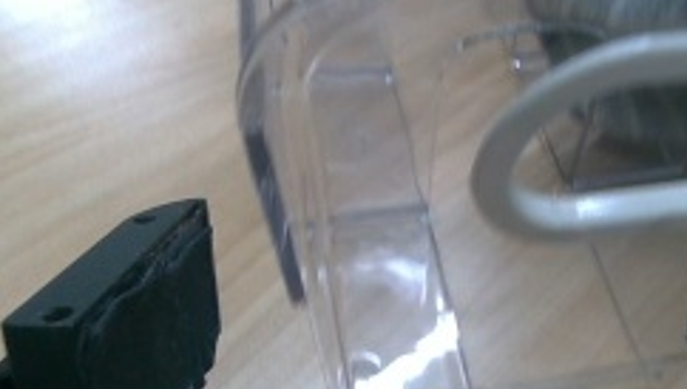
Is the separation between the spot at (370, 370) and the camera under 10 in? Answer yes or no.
yes

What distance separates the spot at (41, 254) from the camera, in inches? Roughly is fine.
9

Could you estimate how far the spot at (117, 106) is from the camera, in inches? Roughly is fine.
11

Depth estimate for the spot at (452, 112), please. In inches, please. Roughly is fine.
10

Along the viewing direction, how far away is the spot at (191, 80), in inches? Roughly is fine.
11

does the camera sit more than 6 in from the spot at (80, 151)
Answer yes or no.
yes

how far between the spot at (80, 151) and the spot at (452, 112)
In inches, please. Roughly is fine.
6

